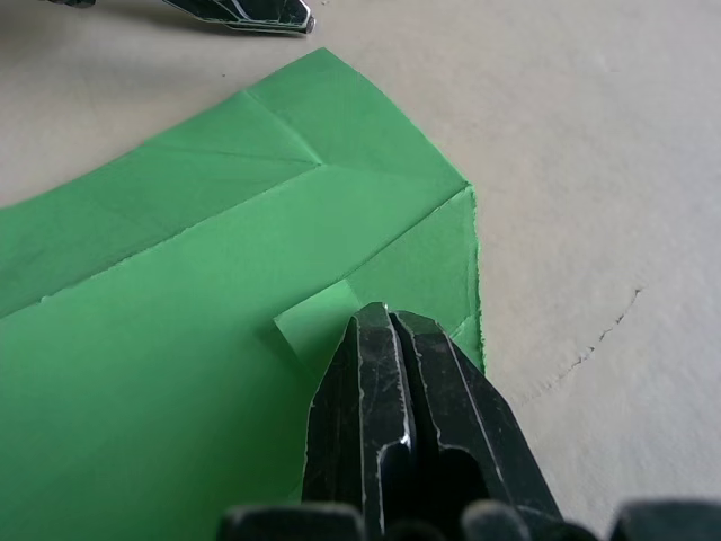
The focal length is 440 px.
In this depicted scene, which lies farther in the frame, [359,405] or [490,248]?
[490,248]

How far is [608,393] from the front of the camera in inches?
4.03

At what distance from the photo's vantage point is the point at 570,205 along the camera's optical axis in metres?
0.128

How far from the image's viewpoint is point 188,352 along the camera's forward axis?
3.93 inches

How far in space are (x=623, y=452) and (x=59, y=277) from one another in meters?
0.139

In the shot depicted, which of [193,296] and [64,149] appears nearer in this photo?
[193,296]

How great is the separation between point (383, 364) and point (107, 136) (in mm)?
125

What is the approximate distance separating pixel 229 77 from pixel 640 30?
0.159 m

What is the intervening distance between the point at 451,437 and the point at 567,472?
0.173 feet

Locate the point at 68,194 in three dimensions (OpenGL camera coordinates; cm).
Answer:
(-8.5, 2.1, -12.7)

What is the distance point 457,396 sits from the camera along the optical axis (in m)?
0.065

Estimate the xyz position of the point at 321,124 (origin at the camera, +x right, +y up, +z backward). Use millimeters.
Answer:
(-13, 45, -140)

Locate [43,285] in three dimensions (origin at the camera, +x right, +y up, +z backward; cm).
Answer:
(-7.8, -0.5, -10.7)

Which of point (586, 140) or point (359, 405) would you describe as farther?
point (586, 140)

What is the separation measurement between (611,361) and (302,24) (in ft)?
0.489

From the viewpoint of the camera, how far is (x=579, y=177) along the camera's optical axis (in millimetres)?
134

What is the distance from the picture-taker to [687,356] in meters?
0.107

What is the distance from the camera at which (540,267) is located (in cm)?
11.8

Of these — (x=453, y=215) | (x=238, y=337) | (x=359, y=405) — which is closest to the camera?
(x=359, y=405)

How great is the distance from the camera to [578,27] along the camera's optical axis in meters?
0.171

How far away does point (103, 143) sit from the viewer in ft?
0.456

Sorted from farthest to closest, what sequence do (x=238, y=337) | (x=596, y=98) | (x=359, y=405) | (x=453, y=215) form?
(x=596, y=98) → (x=453, y=215) → (x=238, y=337) → (x=359, y=405)
